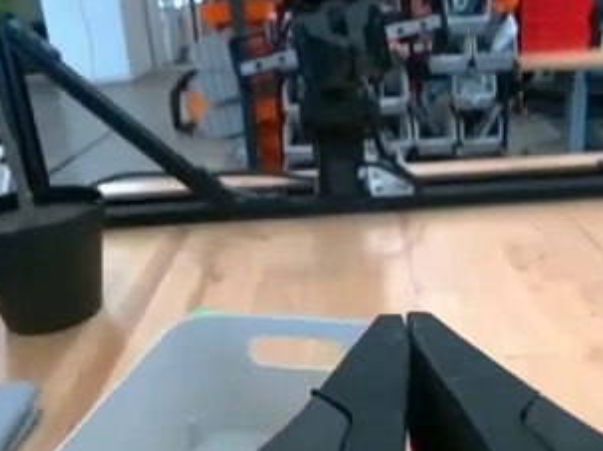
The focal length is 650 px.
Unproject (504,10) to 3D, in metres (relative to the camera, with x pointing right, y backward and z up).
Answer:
(0.558, -1.746, 0.589)

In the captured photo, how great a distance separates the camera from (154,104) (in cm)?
360.3

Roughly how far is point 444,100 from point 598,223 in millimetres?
1323

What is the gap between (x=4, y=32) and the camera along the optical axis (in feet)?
1.965

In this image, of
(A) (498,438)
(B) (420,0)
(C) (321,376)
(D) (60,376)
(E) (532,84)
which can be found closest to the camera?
(A) (498,438)

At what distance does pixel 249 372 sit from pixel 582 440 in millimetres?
305

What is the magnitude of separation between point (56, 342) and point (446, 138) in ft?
5.145

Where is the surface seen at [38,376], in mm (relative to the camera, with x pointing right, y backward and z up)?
(-177, -449, -102)

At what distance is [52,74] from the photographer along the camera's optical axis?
2.084 feet

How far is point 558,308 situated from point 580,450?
43.0 centimetres

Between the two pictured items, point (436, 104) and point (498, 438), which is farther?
point (436, 104)

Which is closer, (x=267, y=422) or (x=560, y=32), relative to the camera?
(x=267, y=422)

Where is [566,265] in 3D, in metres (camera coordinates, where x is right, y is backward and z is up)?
(0.218, -0.519, -0.033)

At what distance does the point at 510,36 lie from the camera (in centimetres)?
174.0

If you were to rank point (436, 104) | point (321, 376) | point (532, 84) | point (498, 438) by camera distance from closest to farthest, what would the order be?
1. point (498, 438)
2. point (321, 376)
3. point (436, 104)
4. point (532, 84)

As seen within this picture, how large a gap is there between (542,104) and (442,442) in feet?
8.255

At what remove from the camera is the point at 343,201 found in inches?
26.18

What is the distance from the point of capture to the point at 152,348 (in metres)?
0.324

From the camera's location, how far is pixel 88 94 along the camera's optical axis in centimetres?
64.9

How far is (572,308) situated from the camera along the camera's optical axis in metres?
0.456

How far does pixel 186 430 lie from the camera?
350 mm

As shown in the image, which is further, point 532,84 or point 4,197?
point 532,84

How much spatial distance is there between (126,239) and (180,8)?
3.686 m
